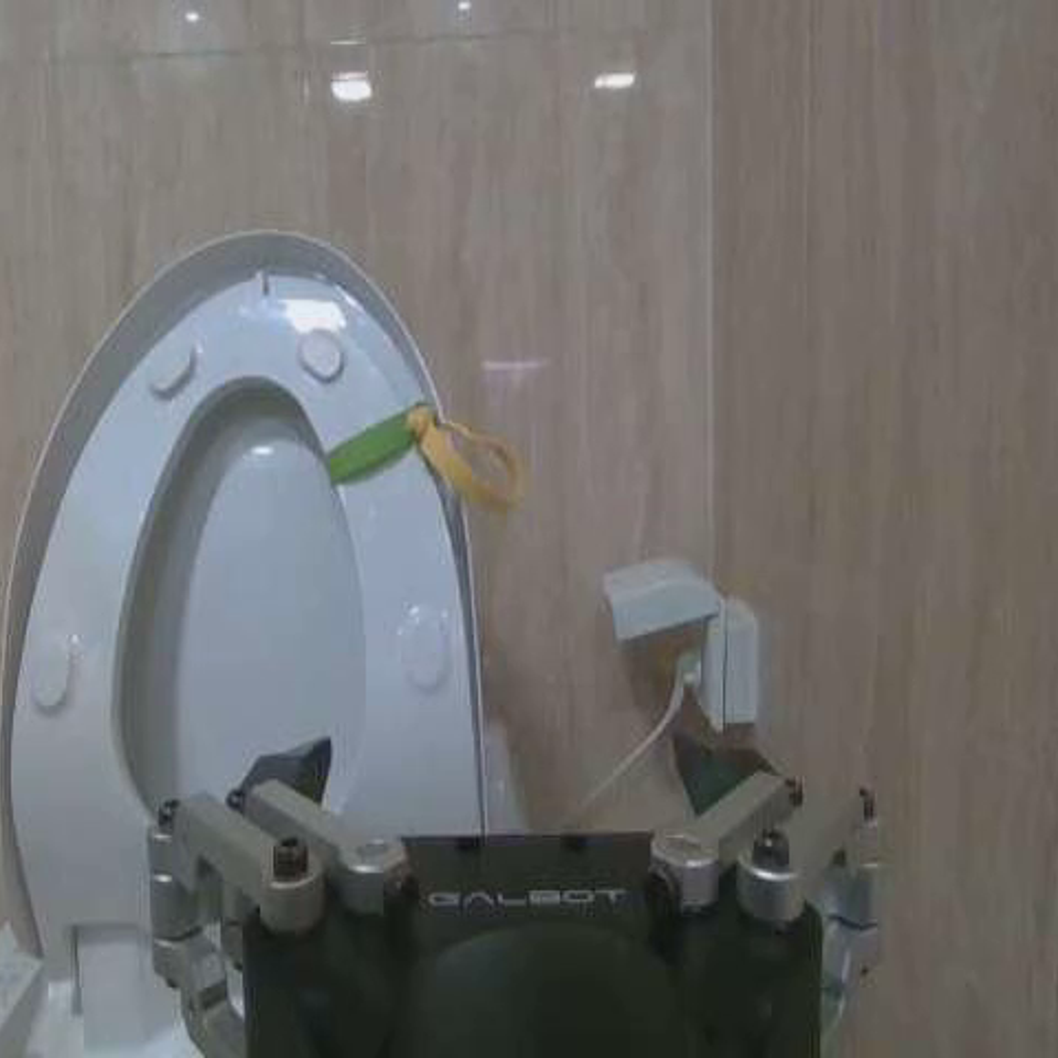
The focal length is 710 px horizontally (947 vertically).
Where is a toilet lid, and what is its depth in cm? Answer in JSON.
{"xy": [219, 607], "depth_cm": 60.6}
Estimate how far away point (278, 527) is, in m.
0.604
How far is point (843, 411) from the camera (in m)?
0.581
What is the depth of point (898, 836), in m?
0.508
